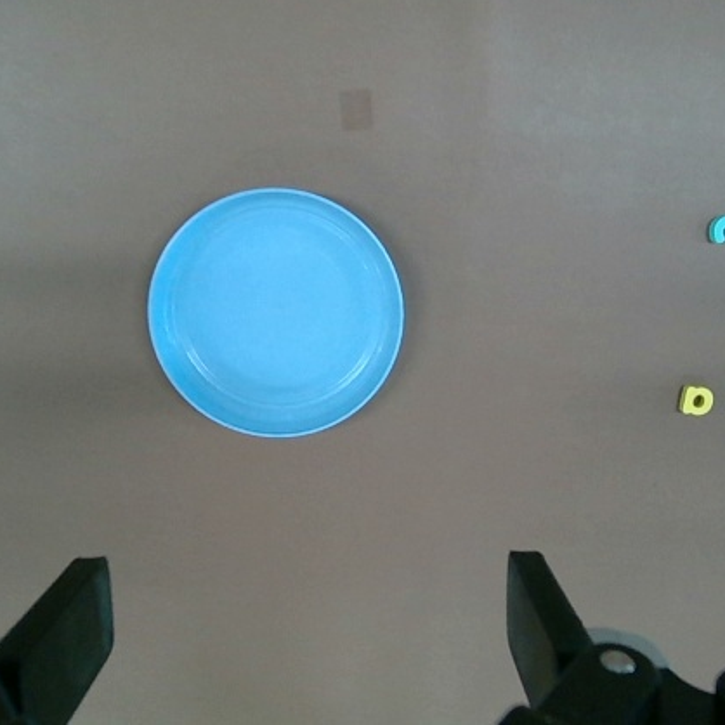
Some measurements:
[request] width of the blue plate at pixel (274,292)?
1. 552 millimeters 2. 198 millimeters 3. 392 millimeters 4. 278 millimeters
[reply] 2.
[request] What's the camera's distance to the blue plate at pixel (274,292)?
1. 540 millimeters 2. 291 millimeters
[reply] 1.
